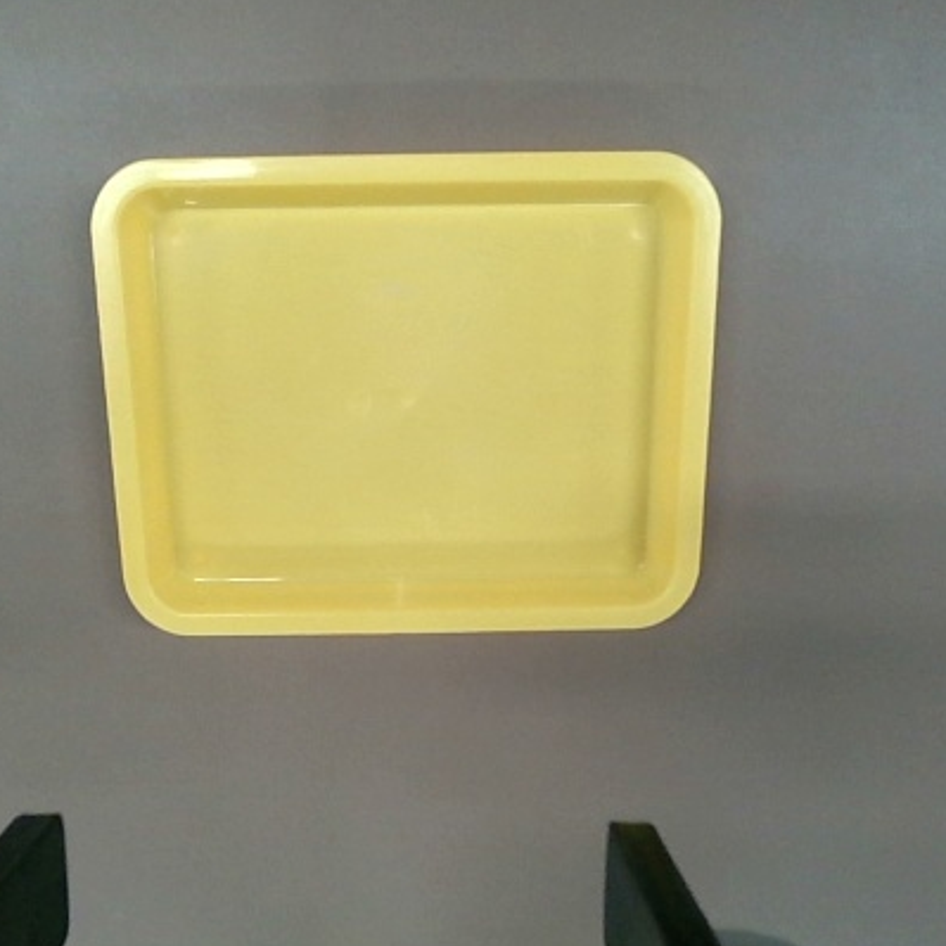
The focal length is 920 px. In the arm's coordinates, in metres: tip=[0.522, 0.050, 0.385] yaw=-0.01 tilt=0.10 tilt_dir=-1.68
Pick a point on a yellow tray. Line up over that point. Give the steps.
Yellow tray: at (401, 169)
Where the gripper would land: (388, 465)
Error right in the image ≈ 0.009 m
Error up in the image ≈ 0.163 m
Image right, in the arm's axes = (cos(yaw), sin(yaw)) = (cos(-0.01), sin(-0.01)) = (1.000, -0.010)
Image up, in the arm's axes = (-sin(yaw), cos(yaw)) = (0.010, 1.000)
Move = error right × image right + error up × image up = 0.009 × (1.000, -0.010) + 0.163 × (0.010, 1.000) = (0.011, 0.163) m
Goal = tip + move = (0.522, 0.050) + (0.011, 0.163) = (0.533, 0.213) m
Distance to move = √(0.011² + 0.163²) = 0.163 m
Lined up before moving (within 0.02 m)? 0.163 ≥ 0.02, so no
